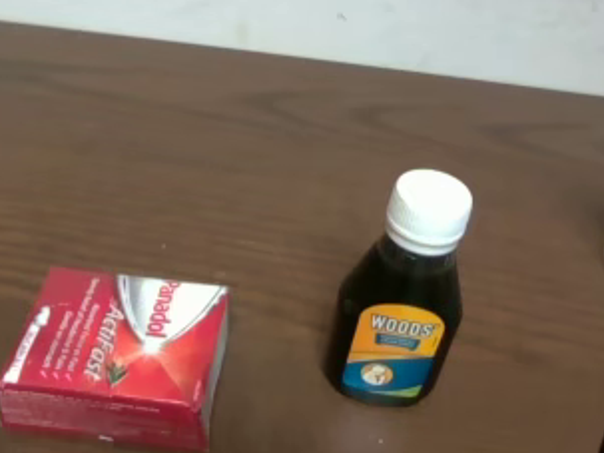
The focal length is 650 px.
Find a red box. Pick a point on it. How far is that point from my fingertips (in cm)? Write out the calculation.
Where the fingertips would meet: pixel (271, 443), depth ≈ 9.5 cm
Red box: pixel (118, 358), depth ≈ 26.6 cm
Forward = object depth - fingertip depth = 26.6 - 9.5 = 17.1 cm
Right of the fingertips ≈ -6.5 cm
Down from the fingertips ≈ 2.6 cm
Total distance = sqrt(forward^2 + right^2 + down^2) = sqrt(17.1^2 + (-6.5)^2 + 2.6^2) = 18.5 cm
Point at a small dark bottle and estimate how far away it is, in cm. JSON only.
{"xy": [397, 316], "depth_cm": 26.4}
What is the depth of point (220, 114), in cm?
50.6
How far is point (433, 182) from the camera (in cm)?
24.9
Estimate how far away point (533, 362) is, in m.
0.332
